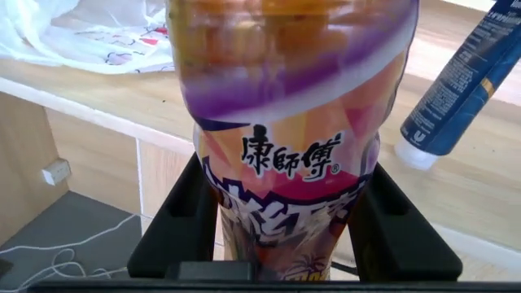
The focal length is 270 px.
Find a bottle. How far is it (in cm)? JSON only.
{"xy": [284, 122], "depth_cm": 6.4}
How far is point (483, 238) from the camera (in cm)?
26.1
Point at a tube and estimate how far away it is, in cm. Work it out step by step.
Location: (464, 81)
Edge pixels: (445, 67), (488, 99)
Apparent span = sqrt((488 - 445)^2 + (99 - 67)^2) = 54 px
Actual span: about 5.5 cm
Depth = focal length * actual span / apparent span = 270 * 5.5 / 54 = 27.5 cm
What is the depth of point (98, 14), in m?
0.48
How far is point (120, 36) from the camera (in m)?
0.45
